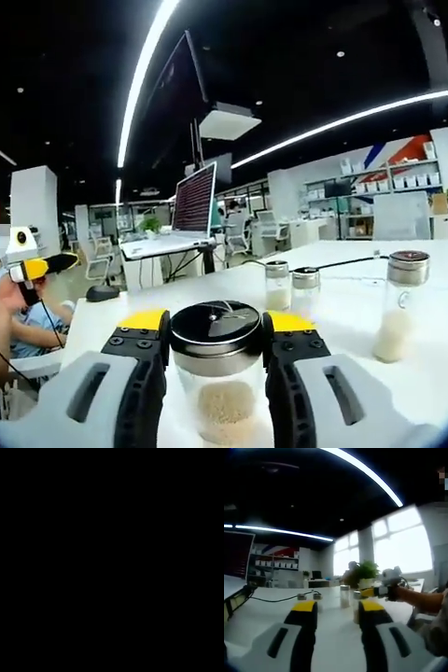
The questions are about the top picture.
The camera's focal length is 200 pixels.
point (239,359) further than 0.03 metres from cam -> yes
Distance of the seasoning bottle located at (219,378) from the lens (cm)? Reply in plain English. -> The seasoning bottle located at (219,378) has a depth from the camera of 7.7 centimetres.
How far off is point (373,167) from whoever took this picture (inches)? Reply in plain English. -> In camera coordinates, point (373,167) has a depth of 151.1 inches.
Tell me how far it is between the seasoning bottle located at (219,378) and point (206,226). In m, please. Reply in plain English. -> distance from the seasoning bottle located at (219,378) to point (206,226) is roughly 0.526 metres
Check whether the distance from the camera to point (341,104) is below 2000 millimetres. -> no
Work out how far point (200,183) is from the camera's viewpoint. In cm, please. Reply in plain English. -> The camera sees point (200,183) at a depth of 67.6 centimetres.
